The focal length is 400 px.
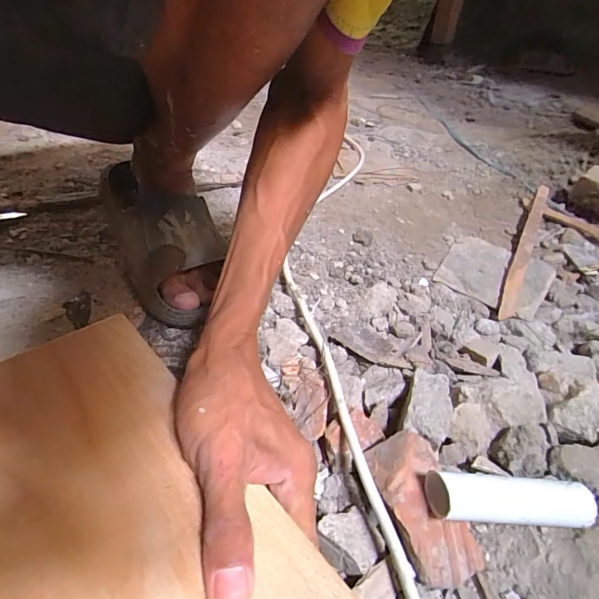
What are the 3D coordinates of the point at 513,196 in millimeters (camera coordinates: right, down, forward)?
(431, -206, 792)

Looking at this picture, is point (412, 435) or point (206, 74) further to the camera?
point (412, 435)

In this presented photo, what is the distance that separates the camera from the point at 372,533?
29.8 cm

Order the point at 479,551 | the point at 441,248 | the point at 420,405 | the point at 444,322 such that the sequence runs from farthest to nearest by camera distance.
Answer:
the point at 441,248, the point at 444,322, the point at 420,405, the point at 479,551

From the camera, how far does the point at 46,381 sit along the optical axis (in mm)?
262

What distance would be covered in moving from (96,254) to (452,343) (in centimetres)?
46.4

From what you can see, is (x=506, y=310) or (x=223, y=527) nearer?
(x=223, y=527)

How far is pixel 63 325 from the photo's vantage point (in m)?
0.416

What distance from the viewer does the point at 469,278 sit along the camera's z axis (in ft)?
1.819

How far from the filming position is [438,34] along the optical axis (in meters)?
1.924

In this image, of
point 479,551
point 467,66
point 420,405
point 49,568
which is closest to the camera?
point 49,568

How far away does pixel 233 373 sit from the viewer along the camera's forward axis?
243mm

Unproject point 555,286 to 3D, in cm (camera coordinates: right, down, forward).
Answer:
(37.0, -1.9, 56.5)

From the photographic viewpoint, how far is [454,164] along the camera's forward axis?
905 millimetres

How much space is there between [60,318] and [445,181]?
73.2 cm

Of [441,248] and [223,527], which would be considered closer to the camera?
[223,527]

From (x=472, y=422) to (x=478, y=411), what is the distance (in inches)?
0.50

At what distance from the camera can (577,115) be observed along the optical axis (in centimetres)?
133.0

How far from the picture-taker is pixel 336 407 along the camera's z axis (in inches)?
14.04

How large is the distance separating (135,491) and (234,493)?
5.7 cm

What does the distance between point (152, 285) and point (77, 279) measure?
120 mm

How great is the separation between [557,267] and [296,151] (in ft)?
1.598

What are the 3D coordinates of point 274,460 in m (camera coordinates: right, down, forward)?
(-0.015, 0.094, 0.229)
